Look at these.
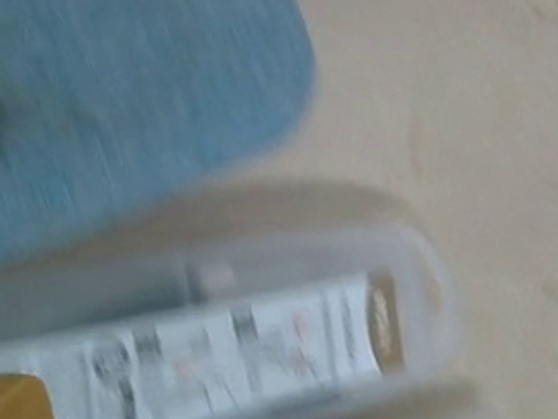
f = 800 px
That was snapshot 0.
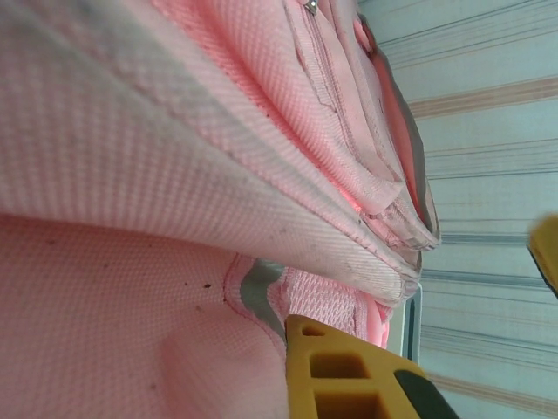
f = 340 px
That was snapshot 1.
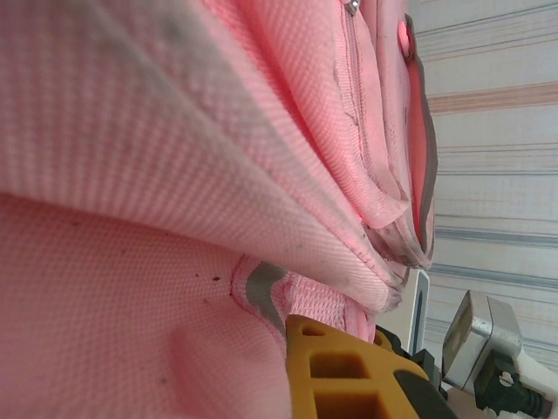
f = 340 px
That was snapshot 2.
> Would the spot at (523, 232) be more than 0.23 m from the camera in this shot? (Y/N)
Y
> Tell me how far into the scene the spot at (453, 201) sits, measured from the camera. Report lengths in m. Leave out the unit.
0.592
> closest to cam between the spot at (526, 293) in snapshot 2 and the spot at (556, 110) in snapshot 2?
spot at (556, 110) in snapshot 2
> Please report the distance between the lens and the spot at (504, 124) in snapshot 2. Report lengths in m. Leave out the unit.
0.526
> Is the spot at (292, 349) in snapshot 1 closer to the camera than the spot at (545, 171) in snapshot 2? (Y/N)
Y
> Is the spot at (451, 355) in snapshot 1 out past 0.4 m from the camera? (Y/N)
Y
